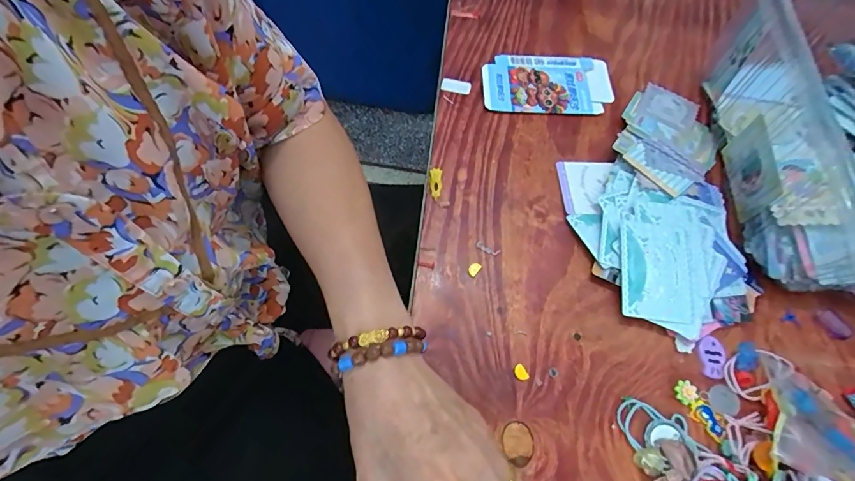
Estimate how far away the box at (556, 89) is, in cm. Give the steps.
Endpoints: (482, 83), (612, 88)
Physical size ~ 14.7 cm
Size in the image = sqrt((612 - 482)**2 + (88 - 83)**2) = 130 px
Focal length ~ 410 px
Depth = focal length * physical size / size in the image = 410 * 14.7 / 130 = 46.4 cm
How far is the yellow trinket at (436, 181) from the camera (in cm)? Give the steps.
Endpoints: (435, 167), (435, 200)
Physical size ~ 3.2 cm
Size in the image = 200 - 167 = 33 px
Depth = focal length * physical size / size in the image = 410 * 3.2 / 33 = 39.8 cm
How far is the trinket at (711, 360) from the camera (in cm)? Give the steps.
Endpoints: (706, 336), (719, 379)
Physical size ~ 3.8 cm
Size in the image = sqrt((719 - 706)**2 + (379 - 336)**2) = 45 px
Depth = focal length * physical size / size in the image = 410 * 3.8 / 45 = 34.6 cm
